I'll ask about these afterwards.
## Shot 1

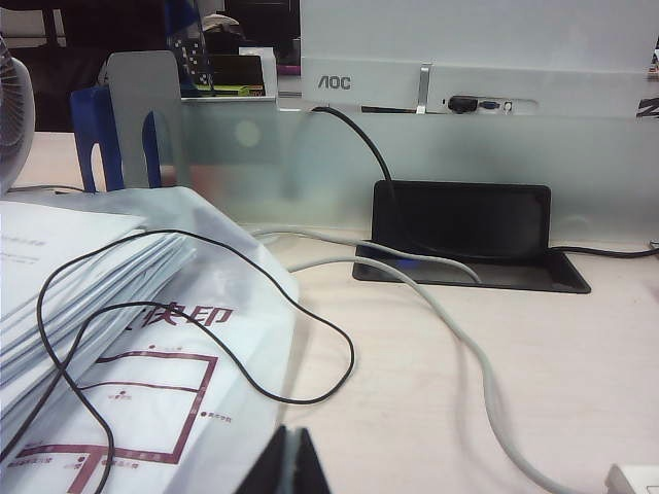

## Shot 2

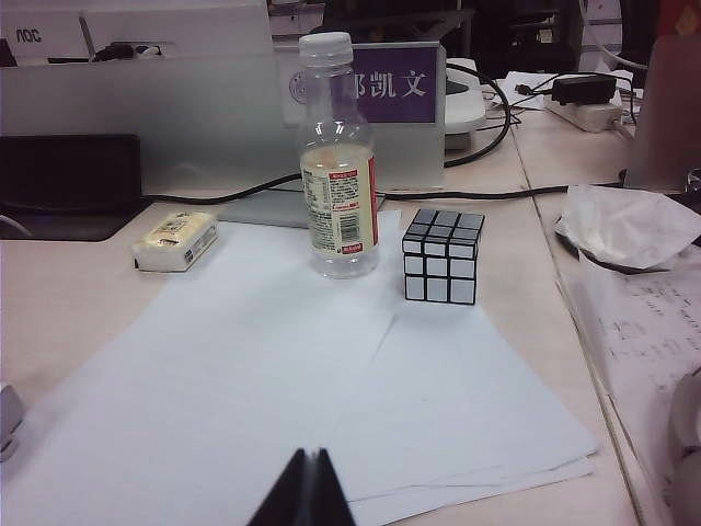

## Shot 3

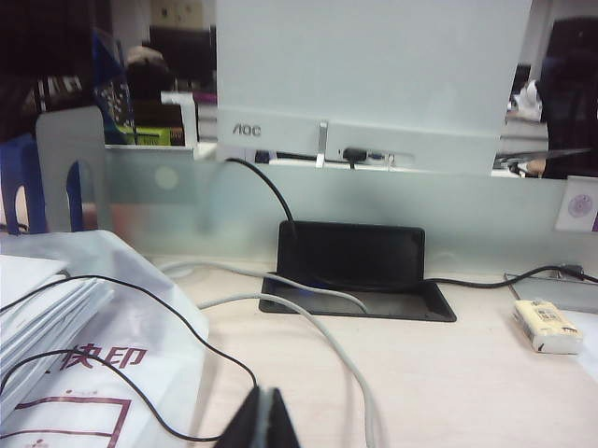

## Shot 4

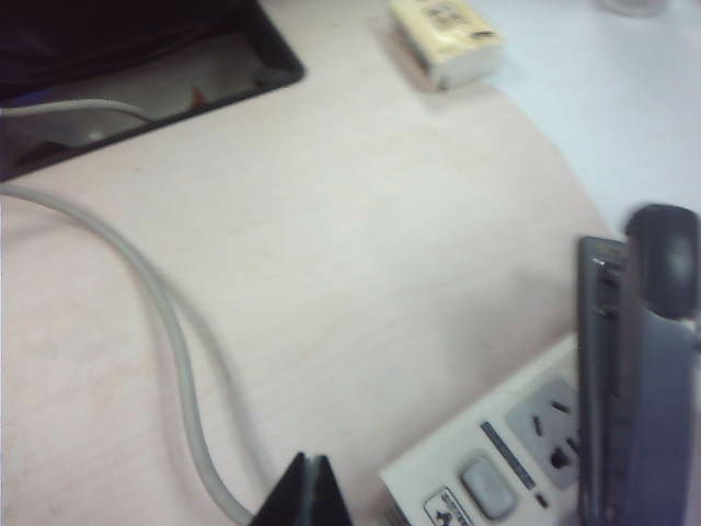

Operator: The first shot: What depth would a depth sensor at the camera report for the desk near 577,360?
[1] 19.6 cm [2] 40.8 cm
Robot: [2]
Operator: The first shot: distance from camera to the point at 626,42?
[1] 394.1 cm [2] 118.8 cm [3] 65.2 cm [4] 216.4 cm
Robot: [3]
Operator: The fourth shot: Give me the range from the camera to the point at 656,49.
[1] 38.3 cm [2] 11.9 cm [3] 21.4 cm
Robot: [1]
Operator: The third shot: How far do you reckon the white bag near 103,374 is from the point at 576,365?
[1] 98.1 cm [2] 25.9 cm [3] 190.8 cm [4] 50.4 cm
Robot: [4]
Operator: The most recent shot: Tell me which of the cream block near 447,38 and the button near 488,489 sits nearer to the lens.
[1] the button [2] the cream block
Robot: [1]
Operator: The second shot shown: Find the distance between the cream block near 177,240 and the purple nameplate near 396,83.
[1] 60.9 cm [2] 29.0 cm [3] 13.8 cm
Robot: [2]
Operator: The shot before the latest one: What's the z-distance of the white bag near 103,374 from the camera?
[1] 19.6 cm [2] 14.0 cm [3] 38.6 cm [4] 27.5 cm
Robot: [3]
